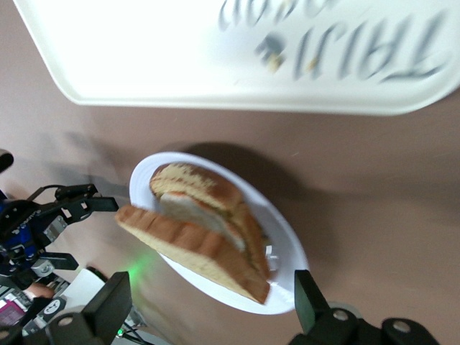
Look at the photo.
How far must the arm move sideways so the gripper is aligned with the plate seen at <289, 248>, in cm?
right 6.2
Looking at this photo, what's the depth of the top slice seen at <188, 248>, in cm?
23.5
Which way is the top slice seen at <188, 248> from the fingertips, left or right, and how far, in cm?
left 2.5
